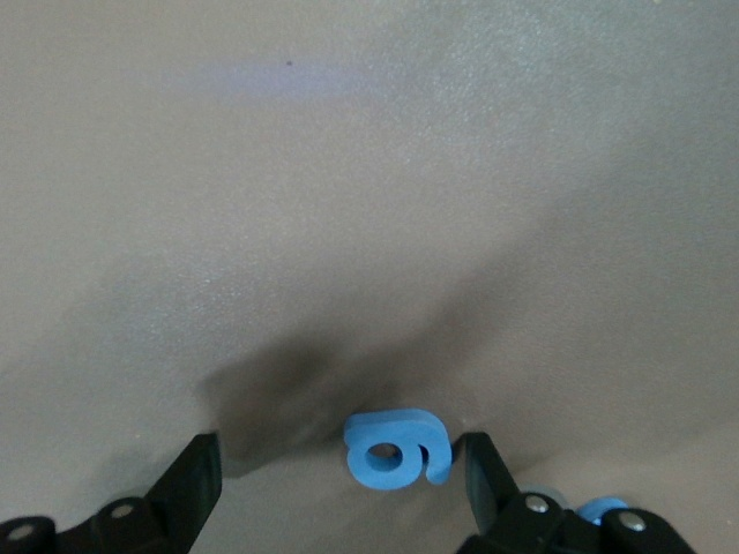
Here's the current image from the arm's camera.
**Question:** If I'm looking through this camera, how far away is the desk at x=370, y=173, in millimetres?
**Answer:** 132 mm

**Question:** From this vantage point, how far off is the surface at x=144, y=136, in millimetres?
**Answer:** 134 mm

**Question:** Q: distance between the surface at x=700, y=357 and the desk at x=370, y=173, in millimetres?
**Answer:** 117 mm

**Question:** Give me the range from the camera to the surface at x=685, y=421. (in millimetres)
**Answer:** 142 mm

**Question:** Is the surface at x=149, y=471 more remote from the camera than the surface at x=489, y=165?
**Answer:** yes

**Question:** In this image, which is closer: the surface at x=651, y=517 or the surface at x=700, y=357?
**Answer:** the surface at x=651, y=517

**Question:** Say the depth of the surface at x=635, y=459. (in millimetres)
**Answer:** 145 mm

